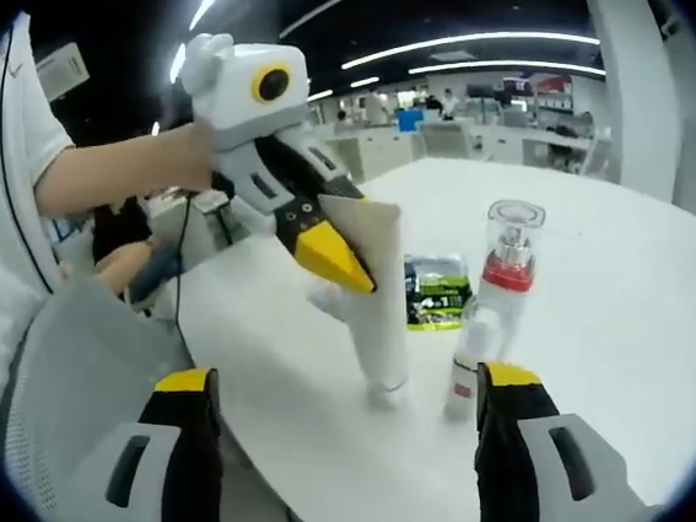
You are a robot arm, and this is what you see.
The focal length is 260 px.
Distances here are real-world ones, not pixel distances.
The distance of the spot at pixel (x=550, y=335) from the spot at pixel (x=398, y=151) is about 2.66 m.
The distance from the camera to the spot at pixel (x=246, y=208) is 0.14 m.
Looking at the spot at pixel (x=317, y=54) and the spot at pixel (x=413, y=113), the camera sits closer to the spot at pixel (x=413, y=113).
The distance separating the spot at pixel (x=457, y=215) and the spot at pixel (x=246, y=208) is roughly 0.50 m.
